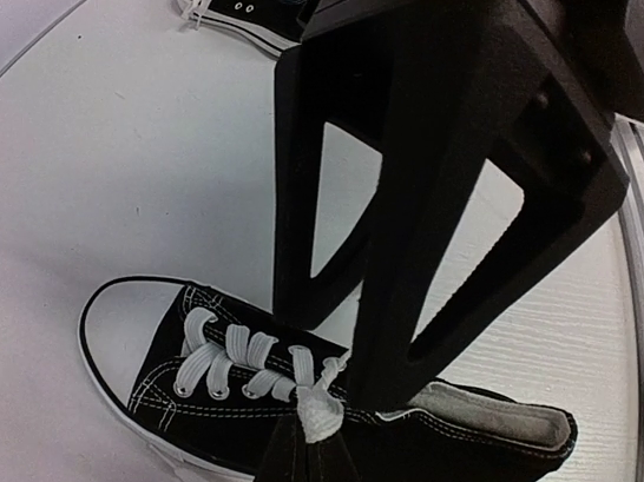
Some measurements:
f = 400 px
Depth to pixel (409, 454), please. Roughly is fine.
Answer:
roughly 16 centimeters
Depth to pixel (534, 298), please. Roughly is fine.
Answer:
roughly 24 centimeters
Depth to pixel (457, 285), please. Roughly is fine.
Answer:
roughly 24 centimeters
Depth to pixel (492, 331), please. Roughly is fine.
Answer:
roughly 23 centimeters
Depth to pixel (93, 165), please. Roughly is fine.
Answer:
roughly 29 centimeters
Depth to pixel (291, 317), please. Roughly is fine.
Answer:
roughly 12 centimeters
